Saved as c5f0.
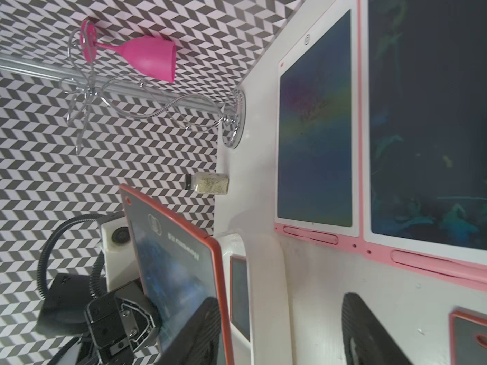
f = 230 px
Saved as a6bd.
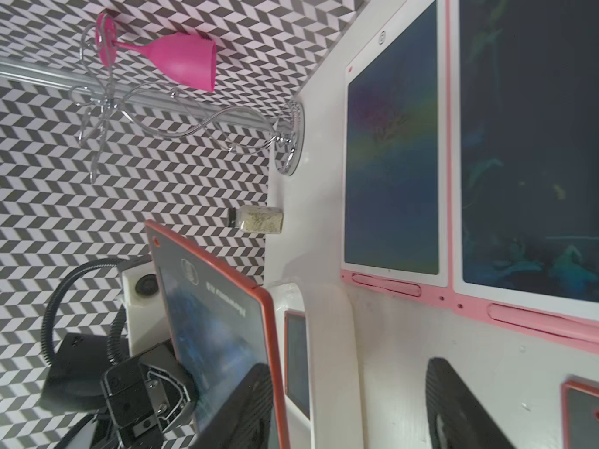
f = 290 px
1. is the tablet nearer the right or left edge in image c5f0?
right
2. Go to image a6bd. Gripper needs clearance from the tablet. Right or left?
left
